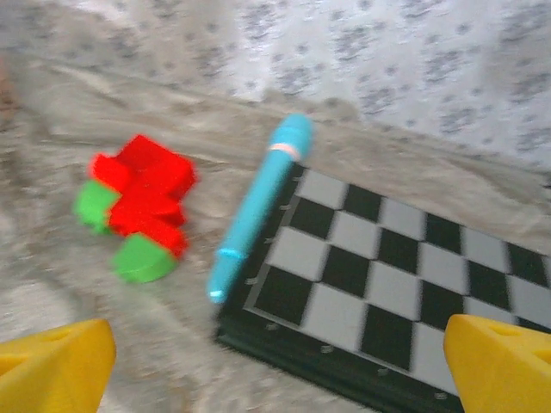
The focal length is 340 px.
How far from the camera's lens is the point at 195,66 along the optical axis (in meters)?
0.423

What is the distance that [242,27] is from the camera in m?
0.377

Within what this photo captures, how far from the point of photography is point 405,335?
0.243 meters

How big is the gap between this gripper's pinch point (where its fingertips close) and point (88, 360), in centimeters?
4.9

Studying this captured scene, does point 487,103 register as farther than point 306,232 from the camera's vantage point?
Yes

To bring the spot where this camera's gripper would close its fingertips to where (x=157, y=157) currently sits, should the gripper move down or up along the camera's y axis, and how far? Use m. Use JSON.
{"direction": "up", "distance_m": 0.078}

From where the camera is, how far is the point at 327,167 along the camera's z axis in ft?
1.251

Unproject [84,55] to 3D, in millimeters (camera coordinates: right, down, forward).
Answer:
(-256, -200, 442)

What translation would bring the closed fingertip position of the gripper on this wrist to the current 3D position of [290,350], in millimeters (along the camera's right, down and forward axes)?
(8, 62, 133)

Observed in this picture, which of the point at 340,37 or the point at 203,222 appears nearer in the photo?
the point at 203,222

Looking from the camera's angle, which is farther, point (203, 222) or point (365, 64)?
point (365, 64)

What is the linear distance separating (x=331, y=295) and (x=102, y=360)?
0.616ft

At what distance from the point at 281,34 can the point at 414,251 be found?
0.273 m

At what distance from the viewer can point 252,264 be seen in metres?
0.259

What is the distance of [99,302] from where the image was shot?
10.22 inches

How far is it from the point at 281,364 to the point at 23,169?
0.305 meters

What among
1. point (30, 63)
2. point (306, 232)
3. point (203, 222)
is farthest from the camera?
point (30, 63)

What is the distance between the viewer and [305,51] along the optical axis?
384 millimetres

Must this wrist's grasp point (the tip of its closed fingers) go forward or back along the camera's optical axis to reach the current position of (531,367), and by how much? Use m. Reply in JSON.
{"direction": "back", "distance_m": 0.029}

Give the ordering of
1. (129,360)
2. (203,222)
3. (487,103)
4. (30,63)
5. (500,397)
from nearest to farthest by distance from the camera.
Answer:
(500,397)
(129,360)
(203,222)
(487,103)
(30,63)

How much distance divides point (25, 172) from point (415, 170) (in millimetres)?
413

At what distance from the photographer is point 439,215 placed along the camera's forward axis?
359 mm

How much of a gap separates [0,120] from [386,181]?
1.406 feet

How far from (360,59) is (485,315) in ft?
0.942

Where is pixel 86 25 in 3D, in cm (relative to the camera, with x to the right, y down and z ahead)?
(-23.6, -22.4, 41.2)

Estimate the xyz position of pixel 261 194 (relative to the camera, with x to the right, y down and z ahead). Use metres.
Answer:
(-0.015, -0.010, 0.310)

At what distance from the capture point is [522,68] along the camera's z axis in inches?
14.03
